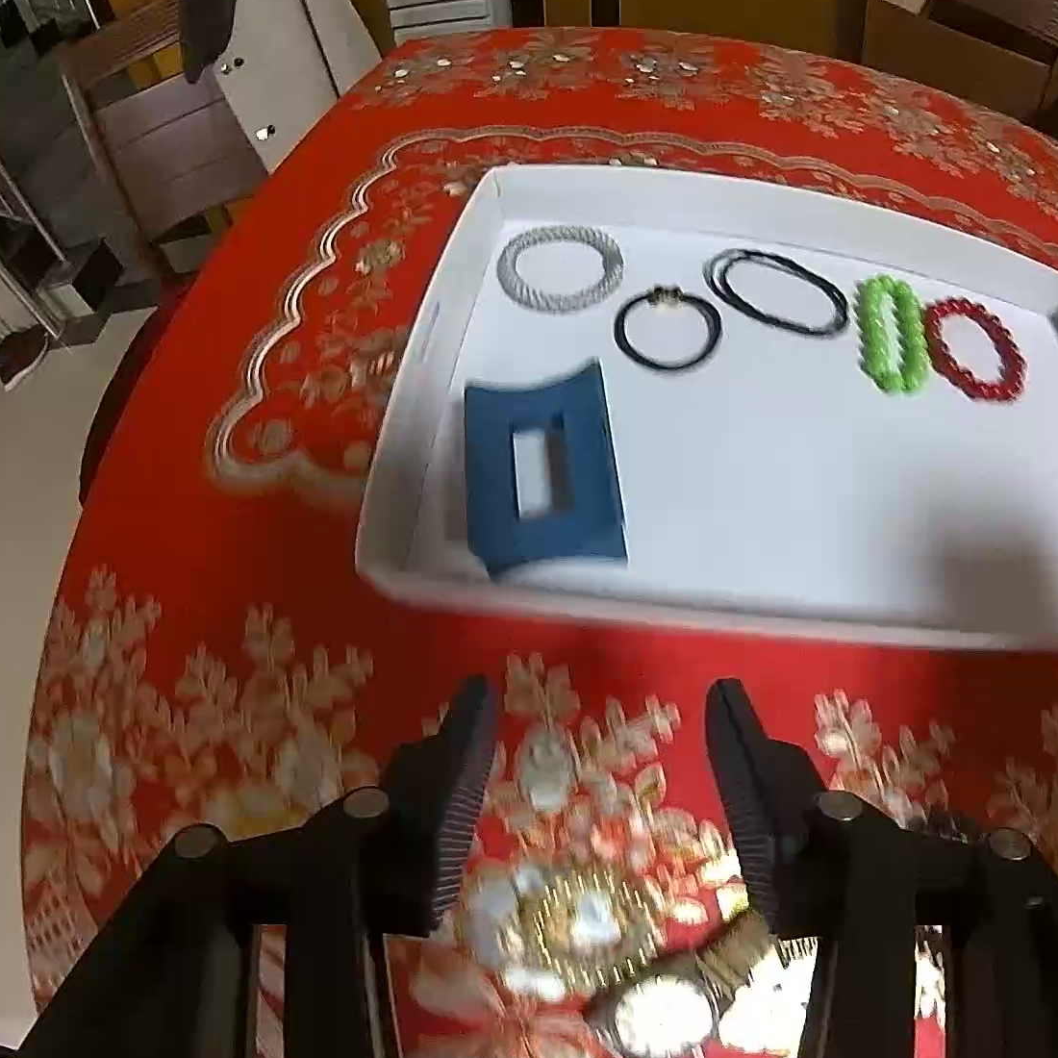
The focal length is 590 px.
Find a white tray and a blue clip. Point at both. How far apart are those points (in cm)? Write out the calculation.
White tray: at (795, 500), depth ≈ 20.9 cm
Blue clip: at (582, 526), depth ≈ 17.7 cm
Gap in the image plane ≈ 7.8 cm
Depth gap = 20.9 − 17.7 = 3.2 cm
Distance = √(gap in the image plane² + depth gap²) = √(7.8² + 3.2²) = 8.4 cm
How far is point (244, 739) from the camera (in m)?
0.178
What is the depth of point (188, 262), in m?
1.288
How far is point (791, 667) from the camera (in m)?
0.190
